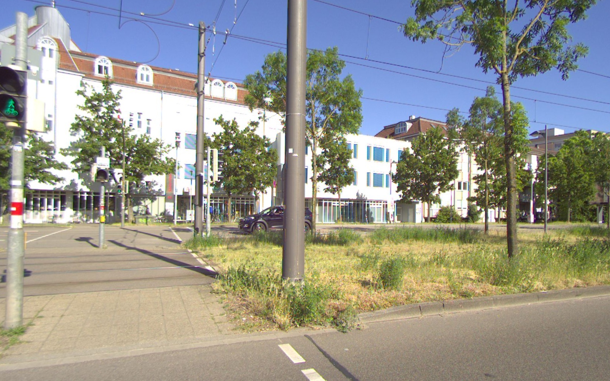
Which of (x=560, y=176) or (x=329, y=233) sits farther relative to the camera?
(x=560, y=176)

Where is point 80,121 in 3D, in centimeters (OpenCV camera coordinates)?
(-1993, -590, 3292)

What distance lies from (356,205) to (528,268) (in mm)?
40450

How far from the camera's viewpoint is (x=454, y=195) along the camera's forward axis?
5903cm

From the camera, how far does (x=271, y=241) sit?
1359cm

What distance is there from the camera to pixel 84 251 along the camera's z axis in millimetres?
10872

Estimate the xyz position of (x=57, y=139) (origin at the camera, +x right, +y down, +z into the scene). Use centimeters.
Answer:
(-2304, -453, 3442)

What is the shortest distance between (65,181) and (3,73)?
36.4 m

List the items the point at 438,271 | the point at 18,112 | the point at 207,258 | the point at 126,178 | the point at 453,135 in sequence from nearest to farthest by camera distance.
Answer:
the point at 18,112 < the point at 438,271 < the point at 207,258 < the point at 453,135 < the point at 126,178

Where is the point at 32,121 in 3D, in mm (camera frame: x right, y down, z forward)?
(-3295, -798, 4476)

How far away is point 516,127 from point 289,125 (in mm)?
5131

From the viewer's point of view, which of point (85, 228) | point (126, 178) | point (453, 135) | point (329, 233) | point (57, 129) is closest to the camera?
point (329, 233)

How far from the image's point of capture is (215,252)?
9.82 meters

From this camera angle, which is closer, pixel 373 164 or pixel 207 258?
pixel 207 258

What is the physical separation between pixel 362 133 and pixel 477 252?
136 ft

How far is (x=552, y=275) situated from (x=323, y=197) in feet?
158

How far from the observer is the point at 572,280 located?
22.5ft

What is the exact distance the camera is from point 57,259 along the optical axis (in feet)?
30.0

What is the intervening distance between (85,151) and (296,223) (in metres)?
32.2

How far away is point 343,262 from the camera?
8238mm

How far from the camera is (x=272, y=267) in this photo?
8.00 metres

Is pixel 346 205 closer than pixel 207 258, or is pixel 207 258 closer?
pixel 207 258

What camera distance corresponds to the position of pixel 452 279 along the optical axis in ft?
21.1
